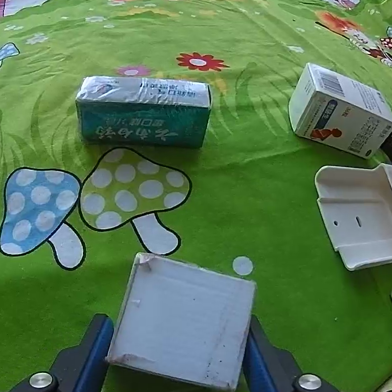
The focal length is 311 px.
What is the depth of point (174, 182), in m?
0.16
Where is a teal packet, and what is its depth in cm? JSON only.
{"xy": [143, 116], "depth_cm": 14.9}
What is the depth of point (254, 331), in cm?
10.6
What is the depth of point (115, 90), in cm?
14.4
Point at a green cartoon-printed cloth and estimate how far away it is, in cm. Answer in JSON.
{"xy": [229, 204], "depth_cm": 16.0}
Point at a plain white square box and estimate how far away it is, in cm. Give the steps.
Pixel: (184, 324)
Opposite edges: (120, 306), (247, 338)
Size in pixels = √((247 - 120)² + (338 - 306)²) = 131 px
Real size ≈ 4.5 cm
Distance = focal length × real size / size in pixels = 311 × 4.5 / 131 = 10.7 cm
